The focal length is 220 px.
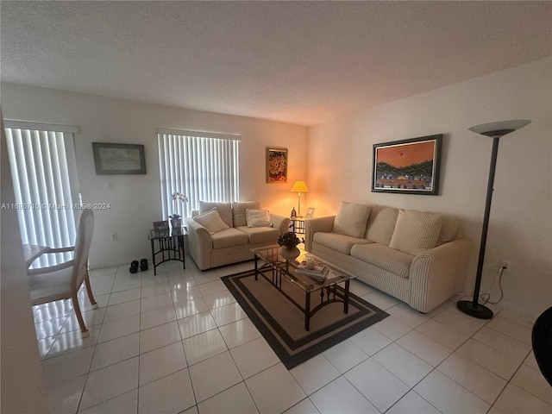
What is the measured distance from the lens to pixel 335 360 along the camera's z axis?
1614mm

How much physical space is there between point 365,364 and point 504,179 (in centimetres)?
227

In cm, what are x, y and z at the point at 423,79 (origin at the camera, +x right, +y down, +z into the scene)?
(161, -140, 239)

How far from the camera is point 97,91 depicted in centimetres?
278

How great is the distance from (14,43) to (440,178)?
431 centimetres

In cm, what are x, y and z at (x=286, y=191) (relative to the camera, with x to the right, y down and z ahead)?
(23, -34, 462)

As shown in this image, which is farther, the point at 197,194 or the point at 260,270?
the point at 197,194

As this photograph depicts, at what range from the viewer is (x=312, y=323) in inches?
78.7

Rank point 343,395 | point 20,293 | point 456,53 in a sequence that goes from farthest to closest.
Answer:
point 456,53 → point 343,395 → point 20,293

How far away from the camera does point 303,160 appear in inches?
187

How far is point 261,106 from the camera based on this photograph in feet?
10.9

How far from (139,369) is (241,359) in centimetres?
70

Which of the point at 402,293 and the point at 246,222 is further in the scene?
the point at 246,222

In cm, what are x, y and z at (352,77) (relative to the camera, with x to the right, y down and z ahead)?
(82, -139, 234)

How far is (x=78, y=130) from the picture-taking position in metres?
2.85

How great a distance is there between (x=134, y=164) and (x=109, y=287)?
171cm

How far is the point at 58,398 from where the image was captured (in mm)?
1320

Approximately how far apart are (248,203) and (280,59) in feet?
7.82

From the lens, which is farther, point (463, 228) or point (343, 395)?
point (463, 228)

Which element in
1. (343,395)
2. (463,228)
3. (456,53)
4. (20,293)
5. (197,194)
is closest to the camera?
(20,293)

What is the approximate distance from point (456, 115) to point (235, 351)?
3.31m

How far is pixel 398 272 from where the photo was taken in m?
2.24

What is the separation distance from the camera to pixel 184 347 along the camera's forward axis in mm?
1726
